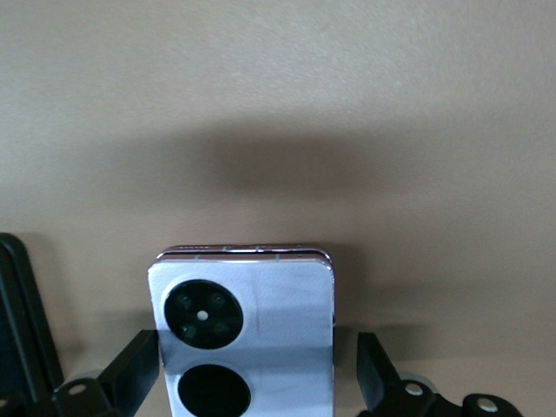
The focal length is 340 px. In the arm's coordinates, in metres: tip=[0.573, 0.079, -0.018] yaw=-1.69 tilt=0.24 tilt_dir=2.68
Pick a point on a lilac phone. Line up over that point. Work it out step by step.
Lilac phone: pixel (248, 326)
Spot straight below the gripper: (259, 339)
Gap right in the image ≈ -0.001 m
Gap up in the image ≈ 0.024 m
Image right, in the arm's axes = (cos(yaw), sin(yaw)) = (cos(-1.69), sin(-1.69)) = (-0.119, -0.993)
Image up, in the arm's axes = (-sin(yaw), cos(yaw)) = (0.993, -0.119)
Move = gap right · image right + gap up · image up = -0.001 · (-0.119, -0.993) + 0.024 · (0.993, -0.119) = (0.024, -0.002) m
Target = tip + move = (0.573, 0.079) + (0.024, -0.002) = (0.597, 0.077) m
Distance to move = √(0.024² + (-0.002)²) = 0.024 m
Lined up already (within 0.02 m)? 0.024 ≥ 0.02, so no
